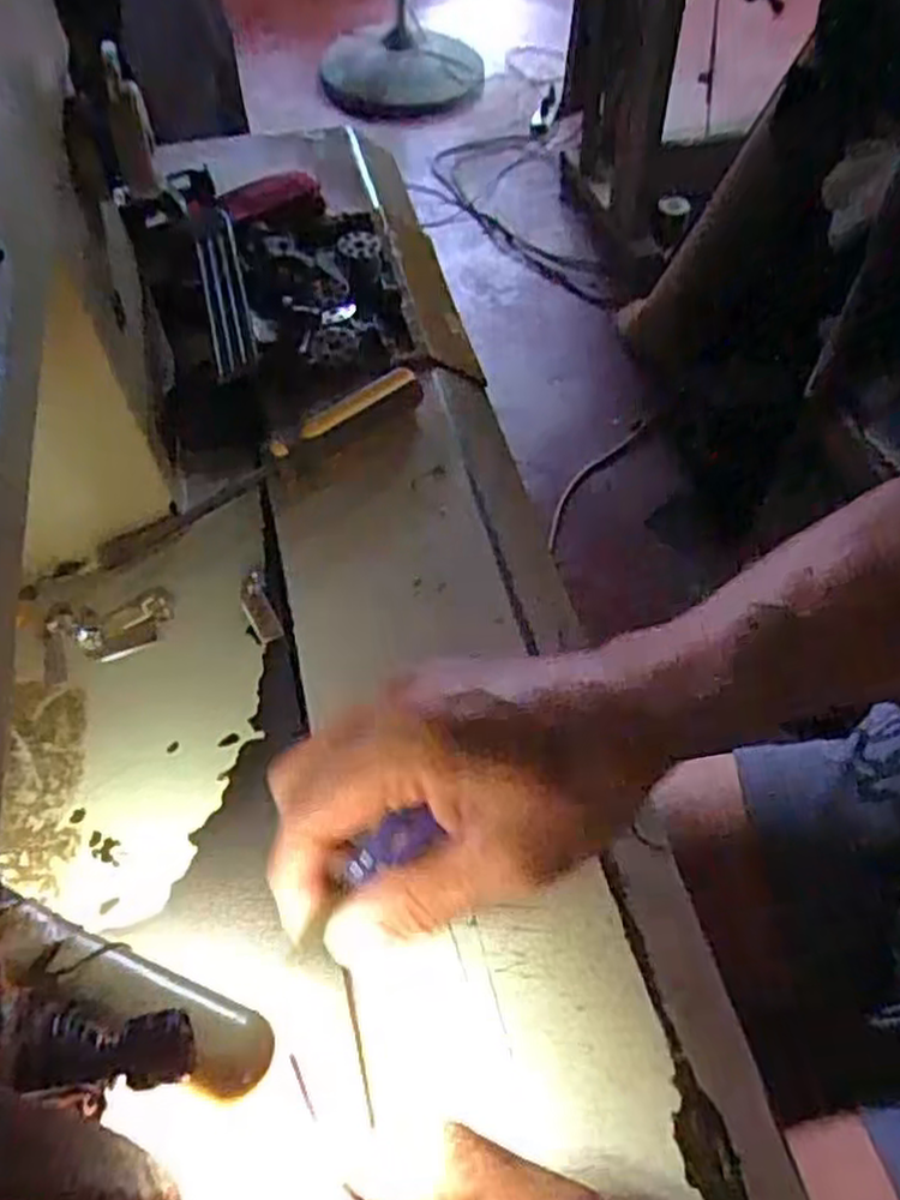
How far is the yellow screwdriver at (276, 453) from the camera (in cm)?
39.6
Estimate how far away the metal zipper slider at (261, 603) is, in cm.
36.7
